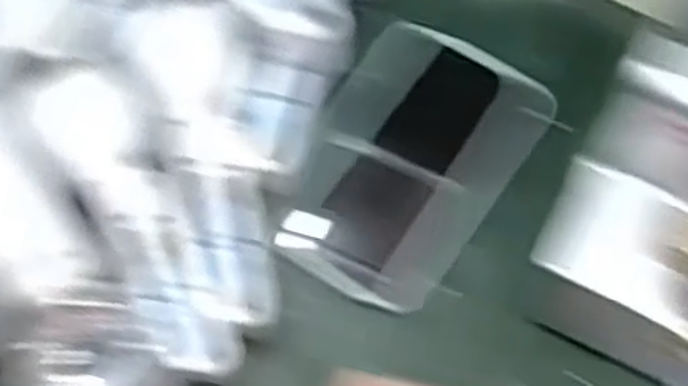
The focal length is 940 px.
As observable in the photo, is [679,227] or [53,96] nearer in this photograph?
[679,227]

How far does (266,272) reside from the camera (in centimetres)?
43.5

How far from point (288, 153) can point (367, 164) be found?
0.043 meters

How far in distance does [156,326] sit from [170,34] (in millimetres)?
152

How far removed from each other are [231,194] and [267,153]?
2.8cm

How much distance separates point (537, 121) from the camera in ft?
1.587

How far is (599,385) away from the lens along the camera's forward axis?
1.442 feet

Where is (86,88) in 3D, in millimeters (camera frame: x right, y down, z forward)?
(-126, -51, 464)

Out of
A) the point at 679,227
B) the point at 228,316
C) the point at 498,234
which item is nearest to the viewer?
the point at 679,227

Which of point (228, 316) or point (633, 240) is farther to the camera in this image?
point (228, 316)

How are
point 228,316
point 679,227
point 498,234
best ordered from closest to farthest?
point 679,227, point 228,316, point 498,234

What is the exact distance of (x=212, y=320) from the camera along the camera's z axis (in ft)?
1.365

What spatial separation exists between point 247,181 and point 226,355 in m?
0.085

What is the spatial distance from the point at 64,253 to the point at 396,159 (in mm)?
169

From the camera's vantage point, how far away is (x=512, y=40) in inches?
20.25

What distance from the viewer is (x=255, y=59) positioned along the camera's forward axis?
46.6 centimetres

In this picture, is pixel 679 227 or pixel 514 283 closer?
pixel 679 227

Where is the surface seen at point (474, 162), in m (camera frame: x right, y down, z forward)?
(0.067, -0.015, 0.479)

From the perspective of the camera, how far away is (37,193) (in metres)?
0.438

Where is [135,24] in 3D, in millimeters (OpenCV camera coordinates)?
(-106, -86, 482)

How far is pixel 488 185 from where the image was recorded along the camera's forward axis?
1.554 feet

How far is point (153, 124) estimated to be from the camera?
0.459 metres

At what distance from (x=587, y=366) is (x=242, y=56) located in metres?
0.224
